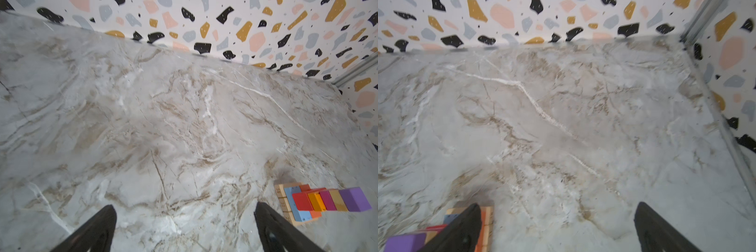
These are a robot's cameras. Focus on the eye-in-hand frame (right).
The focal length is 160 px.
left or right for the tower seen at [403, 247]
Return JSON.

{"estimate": "left"}

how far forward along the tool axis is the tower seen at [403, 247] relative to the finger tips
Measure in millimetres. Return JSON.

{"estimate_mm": 25}

